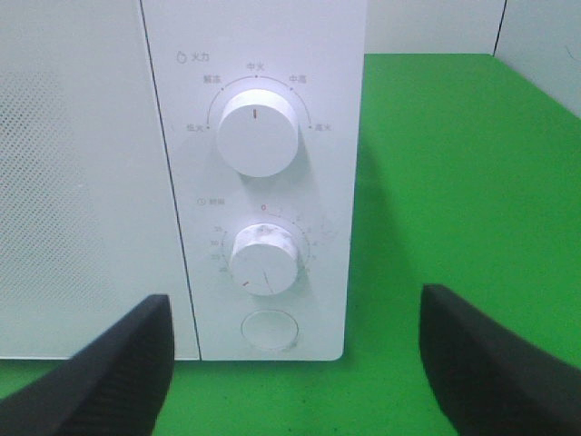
A grasp on the round button requires a jaw opening of about 0.035 metres.
From where the picture was taken, the round button is about 0.283 metres away.
